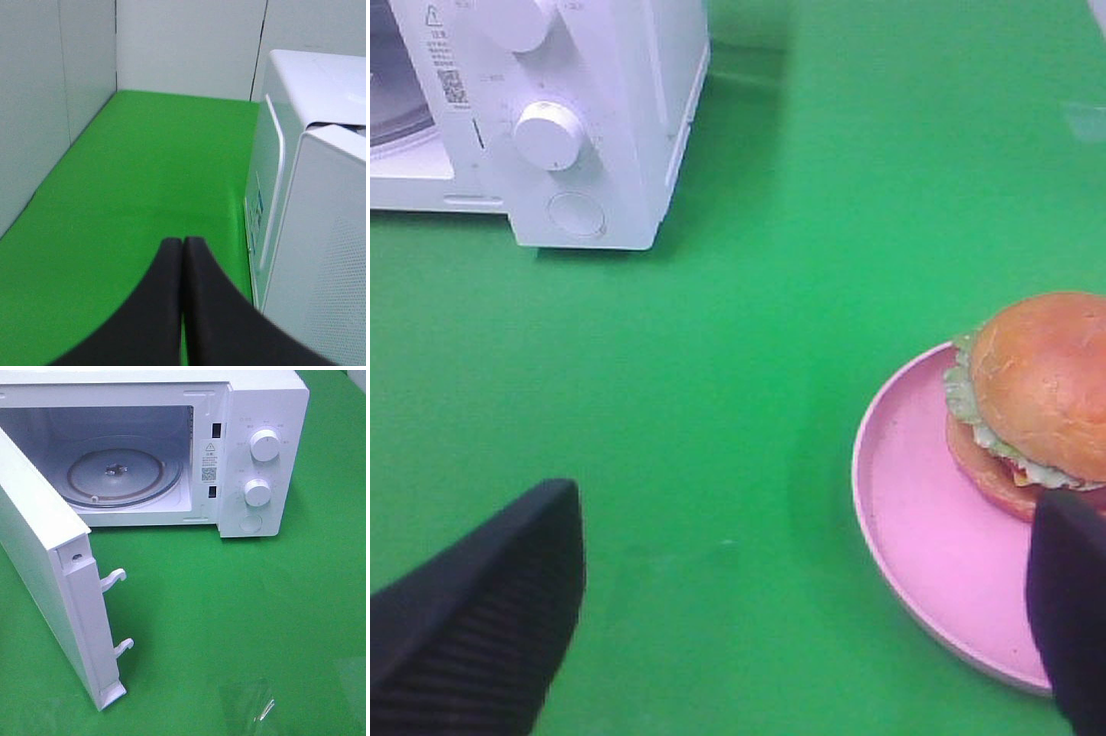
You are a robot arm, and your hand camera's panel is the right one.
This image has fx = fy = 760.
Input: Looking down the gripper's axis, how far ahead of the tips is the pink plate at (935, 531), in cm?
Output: 21.9 cm
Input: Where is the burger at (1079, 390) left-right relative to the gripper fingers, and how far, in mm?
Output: 123 mm right
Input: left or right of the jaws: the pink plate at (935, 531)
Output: Right
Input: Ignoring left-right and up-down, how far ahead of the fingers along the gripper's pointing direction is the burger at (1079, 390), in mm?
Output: 207 mm
